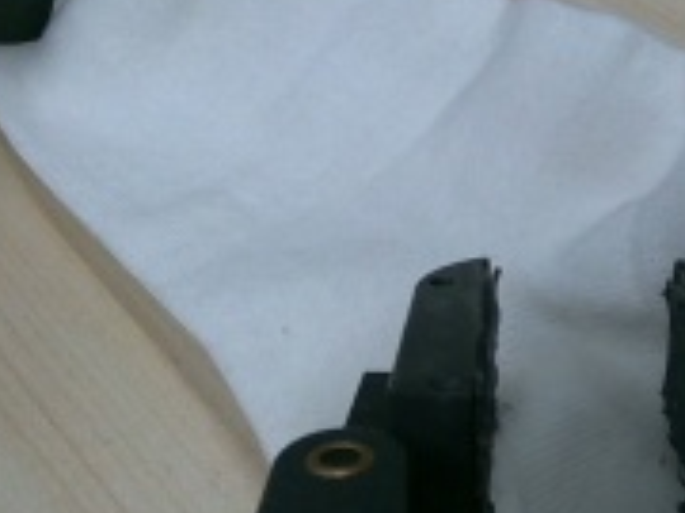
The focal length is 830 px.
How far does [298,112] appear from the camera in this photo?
150mm

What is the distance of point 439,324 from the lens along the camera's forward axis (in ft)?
0.26

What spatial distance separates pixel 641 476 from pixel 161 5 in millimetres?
125

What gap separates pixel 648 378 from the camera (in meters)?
0.09

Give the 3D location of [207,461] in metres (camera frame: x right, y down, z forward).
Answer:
(-0.020, 0.031, 0.131)

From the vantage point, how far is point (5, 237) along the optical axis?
6.55 inches

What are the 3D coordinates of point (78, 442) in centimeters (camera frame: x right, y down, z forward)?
(-4.1, 3.0, 14.1)

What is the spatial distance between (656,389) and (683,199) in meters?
0.02

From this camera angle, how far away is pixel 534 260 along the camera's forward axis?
10.2 centimetres

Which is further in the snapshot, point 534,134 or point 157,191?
point 157,191

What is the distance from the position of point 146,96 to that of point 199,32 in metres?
0.01

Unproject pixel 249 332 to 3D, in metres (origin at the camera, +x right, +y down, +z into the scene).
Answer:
(-0.011, 0.010, 0.111)

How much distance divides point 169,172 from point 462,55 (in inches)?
2.17

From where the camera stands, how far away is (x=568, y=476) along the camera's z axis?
87 mm

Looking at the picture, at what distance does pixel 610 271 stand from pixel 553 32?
42 millimetres

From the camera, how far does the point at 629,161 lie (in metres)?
0.10

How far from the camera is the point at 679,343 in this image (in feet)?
0.27

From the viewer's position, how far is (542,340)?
97 millimetres

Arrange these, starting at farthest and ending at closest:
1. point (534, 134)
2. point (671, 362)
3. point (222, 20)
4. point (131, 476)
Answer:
point (222, 20)
point (131, 476)
point (534, 134)
point (671, 362)

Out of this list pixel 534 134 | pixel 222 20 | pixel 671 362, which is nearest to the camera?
pixel 671 362

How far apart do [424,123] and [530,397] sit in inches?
2.25

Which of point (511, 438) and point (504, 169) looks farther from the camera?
point (504, 169)

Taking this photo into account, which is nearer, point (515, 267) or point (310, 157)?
point (515, 267)
